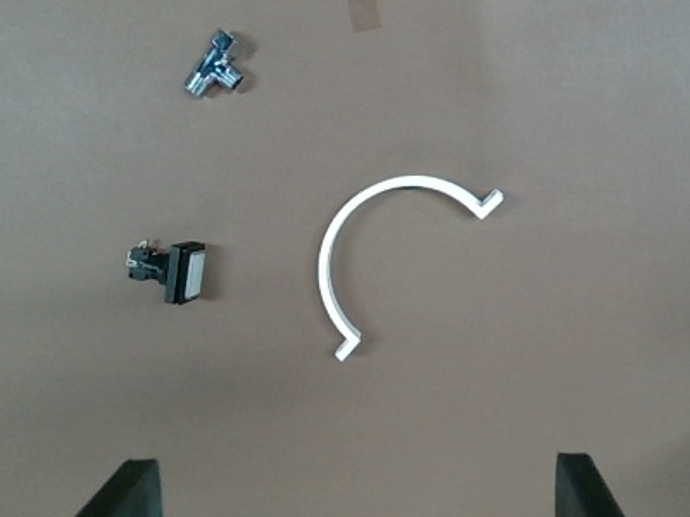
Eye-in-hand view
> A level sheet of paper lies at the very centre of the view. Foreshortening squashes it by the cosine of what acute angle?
around 11 degrees
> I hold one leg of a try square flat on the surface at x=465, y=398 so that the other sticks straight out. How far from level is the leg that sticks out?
around 90 degrees
